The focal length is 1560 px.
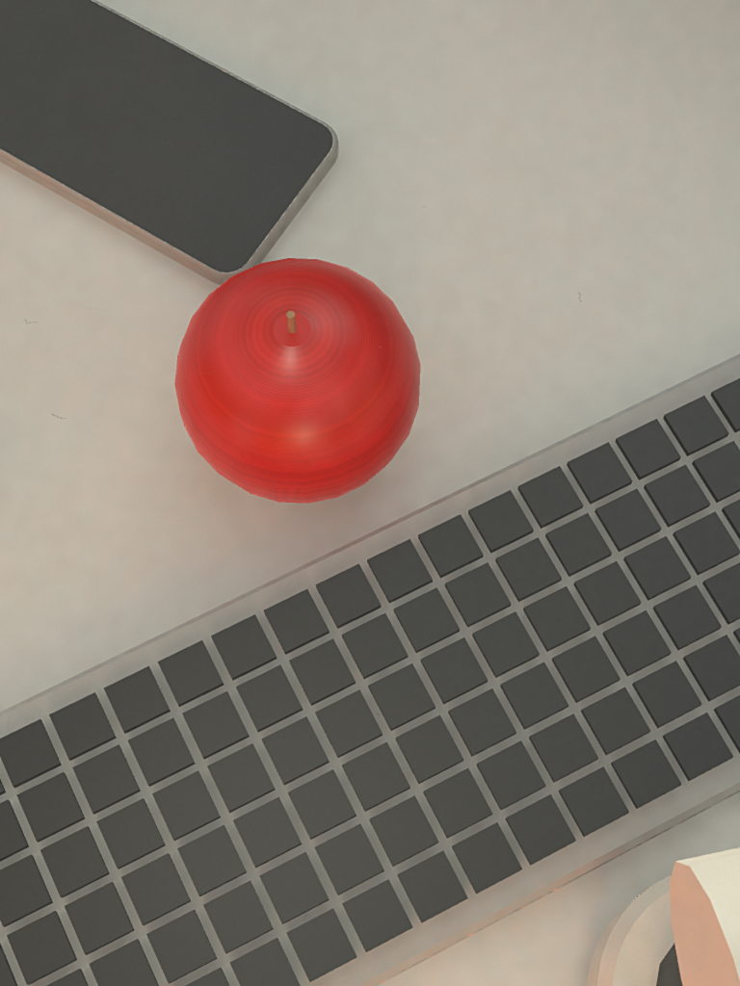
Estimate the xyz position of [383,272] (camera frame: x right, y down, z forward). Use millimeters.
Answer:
(5, -81, 572)

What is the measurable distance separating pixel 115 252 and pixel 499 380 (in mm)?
150

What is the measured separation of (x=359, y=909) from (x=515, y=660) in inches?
3.65

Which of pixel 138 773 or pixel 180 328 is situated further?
pixel 180 328

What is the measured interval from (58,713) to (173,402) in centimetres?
12.1

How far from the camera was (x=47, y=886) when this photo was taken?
0.48 meters

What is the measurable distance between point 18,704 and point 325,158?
22.9cm

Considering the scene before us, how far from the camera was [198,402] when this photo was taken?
1.611 ft

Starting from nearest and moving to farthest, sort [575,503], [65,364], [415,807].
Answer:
[415,807] < [575,503] < [65,364]

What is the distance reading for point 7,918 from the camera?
47.5 centimetres

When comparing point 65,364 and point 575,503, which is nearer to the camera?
point 575,503

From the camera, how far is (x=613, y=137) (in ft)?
1.94

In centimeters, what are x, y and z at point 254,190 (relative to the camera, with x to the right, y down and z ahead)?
(-4.3, -11.2, 57.6)

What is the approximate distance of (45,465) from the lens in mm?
546

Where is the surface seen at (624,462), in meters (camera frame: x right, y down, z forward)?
(0.087, -0.010, 0.530)

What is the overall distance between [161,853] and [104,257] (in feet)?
0.73

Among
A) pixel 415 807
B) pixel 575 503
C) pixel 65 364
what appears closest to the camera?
pixel 415 807

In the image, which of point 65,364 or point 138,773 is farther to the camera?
point 65,364

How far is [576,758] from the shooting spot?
0.49 meters

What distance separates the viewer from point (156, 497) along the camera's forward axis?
21.32 inches

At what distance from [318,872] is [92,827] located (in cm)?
7.2

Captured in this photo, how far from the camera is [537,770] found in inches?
19.28

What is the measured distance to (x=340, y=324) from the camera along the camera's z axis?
48.4cm
